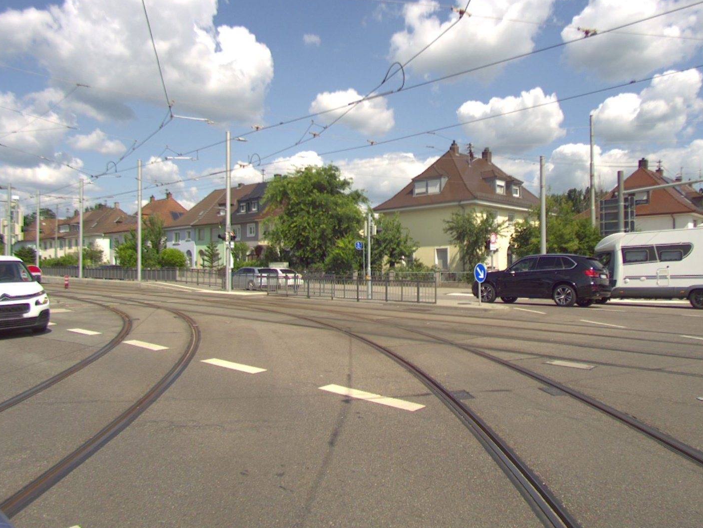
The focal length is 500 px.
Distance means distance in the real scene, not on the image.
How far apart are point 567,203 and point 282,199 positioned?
22615 millimetres

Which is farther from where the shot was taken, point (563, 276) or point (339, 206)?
point (339, 206)

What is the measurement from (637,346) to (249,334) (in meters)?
7.27

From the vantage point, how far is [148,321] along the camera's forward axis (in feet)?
42.8

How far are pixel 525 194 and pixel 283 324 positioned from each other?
3701cm

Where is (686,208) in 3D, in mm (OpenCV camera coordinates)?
(28522, -4623, 41122)

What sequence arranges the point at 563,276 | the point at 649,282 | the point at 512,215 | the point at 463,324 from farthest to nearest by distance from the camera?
1. the point at 512,215
2. the point at 649,282
3. the point at 563,276
4. the point at 463,324

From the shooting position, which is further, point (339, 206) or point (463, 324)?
point (339, 206)

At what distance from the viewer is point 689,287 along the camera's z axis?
1679 centimetres

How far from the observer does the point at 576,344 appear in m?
8.70

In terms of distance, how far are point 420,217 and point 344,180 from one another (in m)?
8.44

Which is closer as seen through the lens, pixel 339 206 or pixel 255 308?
pixel 255 308

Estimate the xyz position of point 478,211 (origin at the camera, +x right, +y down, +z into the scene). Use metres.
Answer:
(9.43, -3.78, 36.38)

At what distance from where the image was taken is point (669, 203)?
140ft

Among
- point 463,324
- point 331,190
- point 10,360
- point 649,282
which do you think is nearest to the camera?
point 10,360

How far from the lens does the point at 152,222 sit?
65.9 metres

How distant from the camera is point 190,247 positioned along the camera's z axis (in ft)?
202

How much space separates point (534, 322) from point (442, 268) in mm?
26235

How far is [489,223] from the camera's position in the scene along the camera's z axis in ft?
106

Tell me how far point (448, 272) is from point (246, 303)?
21.7 m

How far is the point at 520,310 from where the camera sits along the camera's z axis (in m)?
14.7

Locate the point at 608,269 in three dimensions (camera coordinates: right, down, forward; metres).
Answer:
(7.99, 0.17, 15.13)

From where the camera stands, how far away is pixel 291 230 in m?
42.0
